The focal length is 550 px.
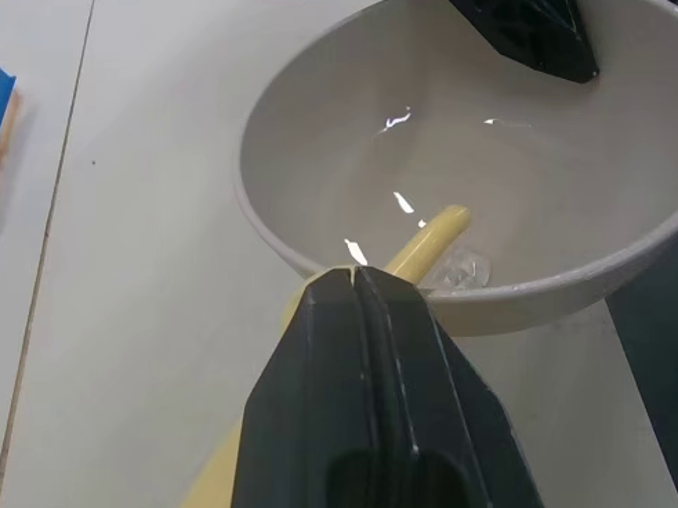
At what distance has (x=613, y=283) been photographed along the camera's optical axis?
0.112 meters

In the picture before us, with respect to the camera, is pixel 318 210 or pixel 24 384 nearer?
pixel 318 210

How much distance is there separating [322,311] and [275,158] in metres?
0.117

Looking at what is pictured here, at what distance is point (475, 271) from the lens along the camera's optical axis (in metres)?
0.185

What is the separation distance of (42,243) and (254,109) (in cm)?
23.3

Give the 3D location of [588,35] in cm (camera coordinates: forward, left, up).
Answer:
(16.6, -7.6, 6.6)

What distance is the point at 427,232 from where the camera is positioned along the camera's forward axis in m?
0.126

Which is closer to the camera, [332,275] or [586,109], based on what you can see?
[332,275]

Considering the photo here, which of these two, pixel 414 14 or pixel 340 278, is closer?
pixel 340 278

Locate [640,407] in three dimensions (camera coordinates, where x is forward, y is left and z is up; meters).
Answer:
(0.230, -0.125, -0.064)

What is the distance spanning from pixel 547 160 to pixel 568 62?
0.106ft

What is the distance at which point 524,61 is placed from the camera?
0.582ft

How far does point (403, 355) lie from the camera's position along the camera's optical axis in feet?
0.218

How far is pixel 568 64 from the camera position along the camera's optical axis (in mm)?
169

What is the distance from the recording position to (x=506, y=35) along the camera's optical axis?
0.576ft

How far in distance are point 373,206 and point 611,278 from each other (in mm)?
99

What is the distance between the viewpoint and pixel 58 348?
11.48 inches

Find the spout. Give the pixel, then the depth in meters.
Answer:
(427, 240), 0.124 meters
